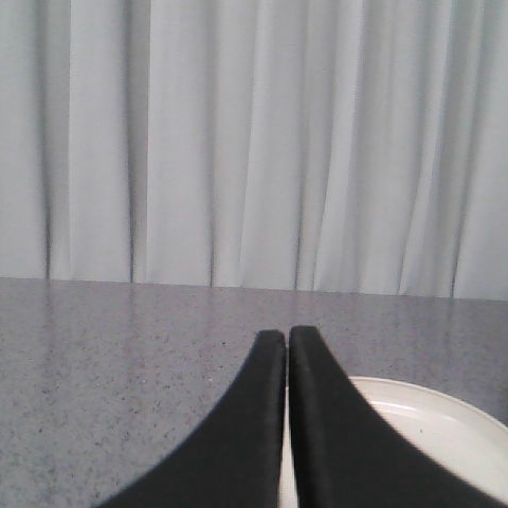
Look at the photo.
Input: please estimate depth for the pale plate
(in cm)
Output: 39.2 cm
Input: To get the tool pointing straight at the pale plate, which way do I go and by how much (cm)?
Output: 13.4 cm right, 21.5 cm down
